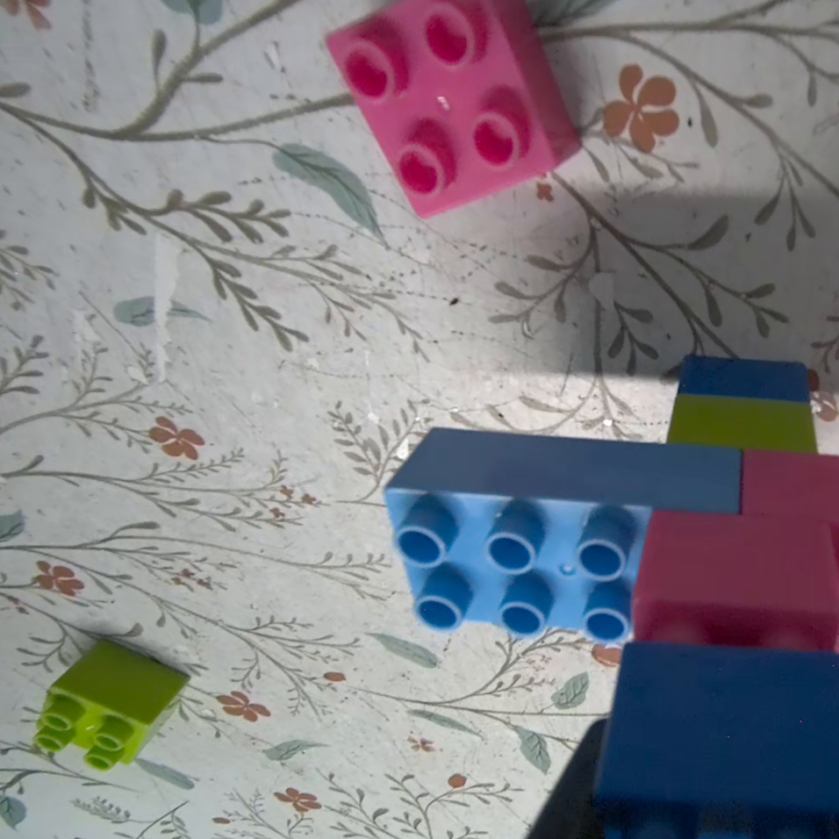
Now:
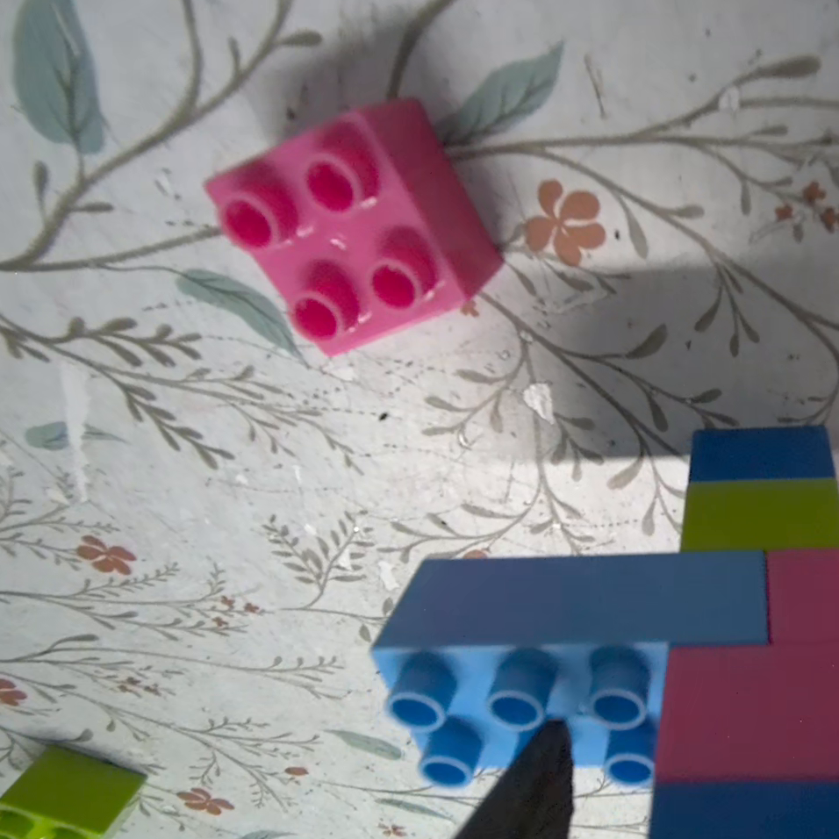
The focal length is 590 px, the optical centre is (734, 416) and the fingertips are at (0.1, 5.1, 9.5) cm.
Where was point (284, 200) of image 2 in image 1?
[400, 52]
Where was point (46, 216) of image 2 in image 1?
[159, 85]
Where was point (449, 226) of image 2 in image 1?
[542, 96]
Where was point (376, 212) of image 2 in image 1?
[483, 68]
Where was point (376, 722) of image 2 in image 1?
[415, 627]
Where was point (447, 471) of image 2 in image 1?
[508, 361]
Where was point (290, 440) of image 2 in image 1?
[363, 323]
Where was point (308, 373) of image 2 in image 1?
[387, 254]
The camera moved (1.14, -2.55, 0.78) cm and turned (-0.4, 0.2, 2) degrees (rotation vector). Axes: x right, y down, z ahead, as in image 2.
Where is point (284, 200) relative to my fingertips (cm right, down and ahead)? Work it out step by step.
Same point in image 1: (400, 52)
Lens distortion: small, but non-square pixels can throw off triangulation
Estimated depth ≈ 9.6 cm
Right of the camera ≈ -7.3 cm
Down from the camera ≈ -3.3 cm
Offset = (right, down, depth) − fingertips = (-7.3, -3.3, 9.6) − (0.1, 5.1, 9.5) = (-7.4, -8.4, 0.1) cm
Between the fingers? no
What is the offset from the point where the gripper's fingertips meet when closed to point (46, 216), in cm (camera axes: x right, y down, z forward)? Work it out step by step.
Same point in image 1: (159, 85)
Lens distortion: small, but non-square pixels can throw off triangulation
Estimated depth ≈ 11.7 cm
Right of the camera ≈ -13.7 cm
Down from the camera ≈ -3.7 cm
Offset = (right, down, depth) − fingertips = (-13.7, -3.7, 11.7) − (0.1, 5.1, 9.5) = (-13.8, -8.8, 2.2) cm
Between the fingers? no
